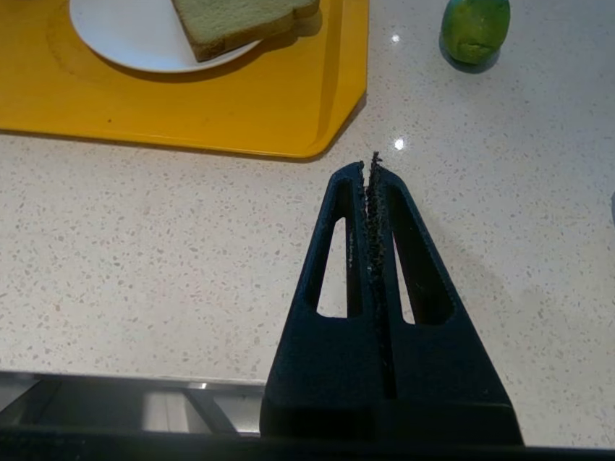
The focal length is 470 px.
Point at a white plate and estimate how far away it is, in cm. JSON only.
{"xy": [123, 14], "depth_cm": 44.6}
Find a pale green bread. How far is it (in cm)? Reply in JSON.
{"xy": [242, 1], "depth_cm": 43.0}
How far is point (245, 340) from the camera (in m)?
0.319
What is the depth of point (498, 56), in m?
0.474
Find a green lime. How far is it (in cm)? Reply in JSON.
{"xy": [477, 16], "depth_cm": 42.1}
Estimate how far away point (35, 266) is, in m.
0.332
